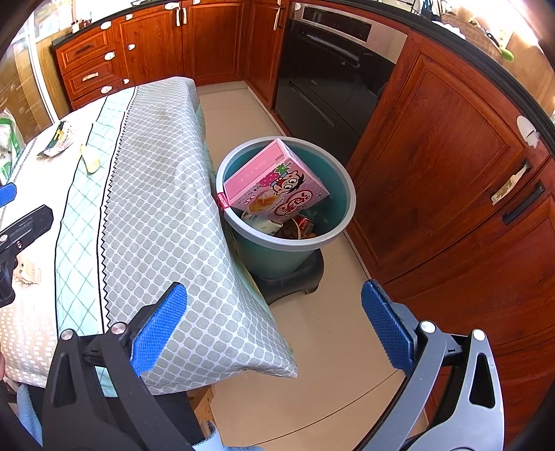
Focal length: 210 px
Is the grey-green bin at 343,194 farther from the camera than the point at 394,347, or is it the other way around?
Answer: The grey-green bin at 343,194.
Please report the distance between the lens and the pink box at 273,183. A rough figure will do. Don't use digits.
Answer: Twelve inches.
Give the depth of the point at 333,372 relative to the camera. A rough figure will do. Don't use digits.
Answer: Twenty-two inches.
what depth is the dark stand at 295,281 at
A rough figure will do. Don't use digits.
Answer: Twenty-two inches.
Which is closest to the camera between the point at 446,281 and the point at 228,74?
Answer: The point at 446,281.
